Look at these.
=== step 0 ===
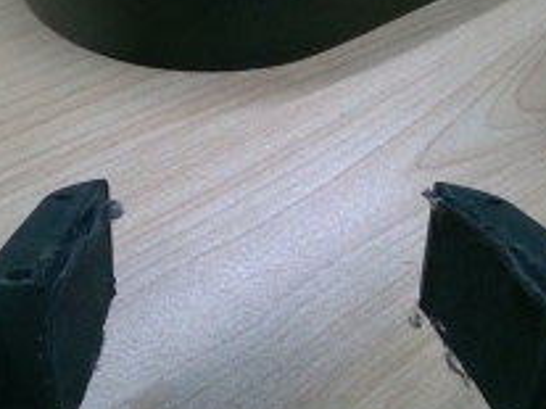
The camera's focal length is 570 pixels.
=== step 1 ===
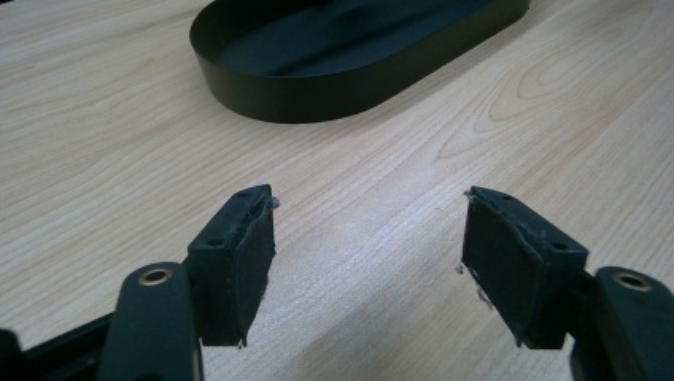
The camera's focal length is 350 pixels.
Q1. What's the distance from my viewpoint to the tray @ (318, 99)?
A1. It's about 0.19 m away.

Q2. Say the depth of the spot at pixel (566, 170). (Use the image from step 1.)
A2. The depth is 0.17 m.

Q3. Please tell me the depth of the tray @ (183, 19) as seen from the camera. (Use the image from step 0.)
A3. It's 0.17 m away.

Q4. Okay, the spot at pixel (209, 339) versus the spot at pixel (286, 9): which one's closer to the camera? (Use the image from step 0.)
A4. The spot at pixel (209, 339) sits closer.

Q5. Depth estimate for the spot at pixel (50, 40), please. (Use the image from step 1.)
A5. Approximately 0.29 m.

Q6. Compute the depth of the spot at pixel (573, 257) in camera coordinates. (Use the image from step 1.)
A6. Somewhere near 0.07 m.

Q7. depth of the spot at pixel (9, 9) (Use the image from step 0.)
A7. I'd estimate 0.19 m.

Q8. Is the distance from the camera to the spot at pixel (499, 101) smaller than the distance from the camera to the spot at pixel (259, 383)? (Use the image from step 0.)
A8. nope

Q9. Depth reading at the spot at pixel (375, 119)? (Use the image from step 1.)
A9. The camera is 0.20 m from the spot at pixel (375, 119).

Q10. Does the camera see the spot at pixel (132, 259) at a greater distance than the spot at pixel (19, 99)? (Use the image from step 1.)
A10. nope

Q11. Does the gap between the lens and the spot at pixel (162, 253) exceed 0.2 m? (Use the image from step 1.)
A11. nope

